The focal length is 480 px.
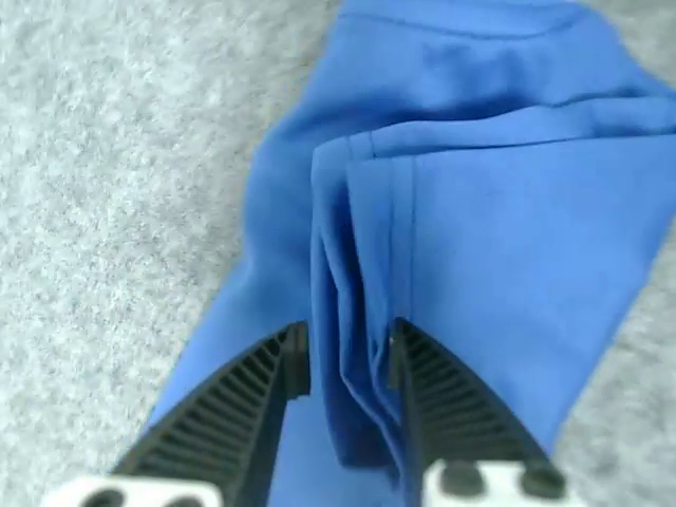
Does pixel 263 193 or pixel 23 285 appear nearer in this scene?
pixel 263 193

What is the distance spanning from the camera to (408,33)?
0.133m

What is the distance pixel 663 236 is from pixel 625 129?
3.2 centimetres

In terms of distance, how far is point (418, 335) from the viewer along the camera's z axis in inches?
4.72

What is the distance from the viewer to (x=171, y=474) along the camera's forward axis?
0.257ft

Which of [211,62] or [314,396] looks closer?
[314,396]

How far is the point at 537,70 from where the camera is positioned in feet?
0.425

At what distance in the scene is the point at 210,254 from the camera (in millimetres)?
173

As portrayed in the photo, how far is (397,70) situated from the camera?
0.132m

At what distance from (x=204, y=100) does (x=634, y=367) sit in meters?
0.168

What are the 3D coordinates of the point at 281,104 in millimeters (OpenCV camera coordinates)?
(-19, -53, 169)

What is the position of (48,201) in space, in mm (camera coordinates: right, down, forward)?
(-112, -21, 187)

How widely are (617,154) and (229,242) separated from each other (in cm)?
12.3

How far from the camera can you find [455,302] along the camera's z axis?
0.439 feet

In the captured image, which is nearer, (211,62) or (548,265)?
(548,265)

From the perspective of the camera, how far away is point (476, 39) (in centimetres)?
13.2

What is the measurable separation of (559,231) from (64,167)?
0.582ft

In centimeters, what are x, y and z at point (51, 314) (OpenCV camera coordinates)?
(-11.0, 2.3, 18.5)

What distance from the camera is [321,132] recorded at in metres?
0.136

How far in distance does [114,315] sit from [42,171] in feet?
0.211
